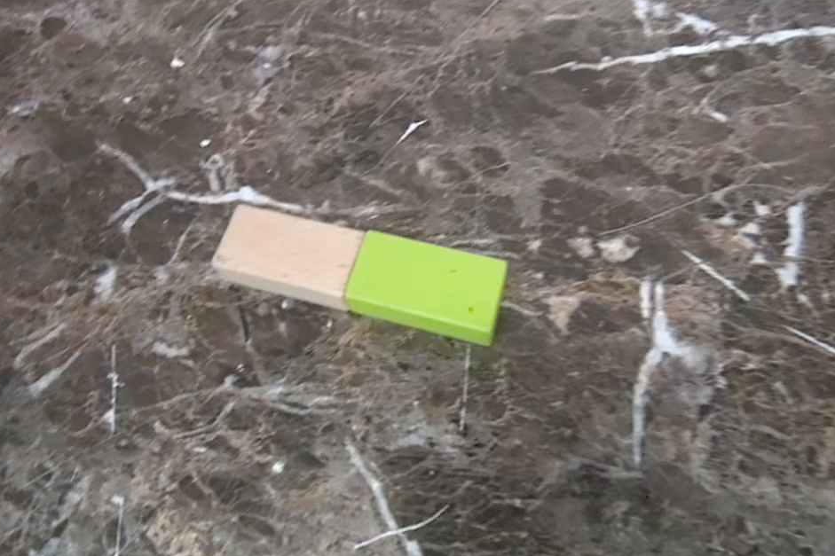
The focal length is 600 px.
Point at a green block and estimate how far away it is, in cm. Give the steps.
Pixel: (431, 288)
Edges: (352, 270), (499, 304)
Size in the image = sqrt((499 - 352)^2 + (304 - 270)^2) = 151 px
Physical size: about 6.0 cm
Depth = focal length * physical size / size in the image = 600 * 6.0 / 151 = 23.8 cm
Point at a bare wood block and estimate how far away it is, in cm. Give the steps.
Pixel: (283, 254)
Edges: (221, 240), (351, 270)
Size in the image = sqrt((351 - 221)^2 + (270 - 240)^2) = 133 px
Physical size: about 5.8 cm
Depth = focal length * physical size / size in the image = 600 * 5.8 / 133 = 26.2 cm
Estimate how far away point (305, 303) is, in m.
0.252
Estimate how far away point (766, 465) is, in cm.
21.2
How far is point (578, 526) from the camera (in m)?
0.208
